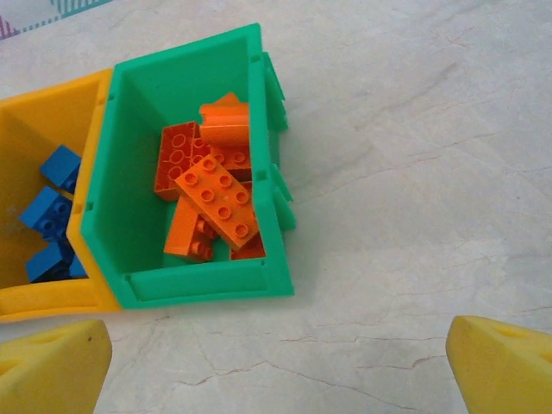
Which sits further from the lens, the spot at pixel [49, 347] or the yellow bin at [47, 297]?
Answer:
The farther one is the yellow bin at [47, 297].
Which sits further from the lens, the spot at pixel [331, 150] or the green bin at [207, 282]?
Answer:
The farther one is the spot at pixel [331, 150].
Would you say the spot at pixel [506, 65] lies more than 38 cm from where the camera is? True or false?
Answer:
False
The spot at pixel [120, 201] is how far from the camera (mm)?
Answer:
Around 228 mm.
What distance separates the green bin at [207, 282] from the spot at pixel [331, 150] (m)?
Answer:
It's about 0.139 m.
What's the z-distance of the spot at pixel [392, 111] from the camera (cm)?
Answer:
Roughly 26.6 cm.
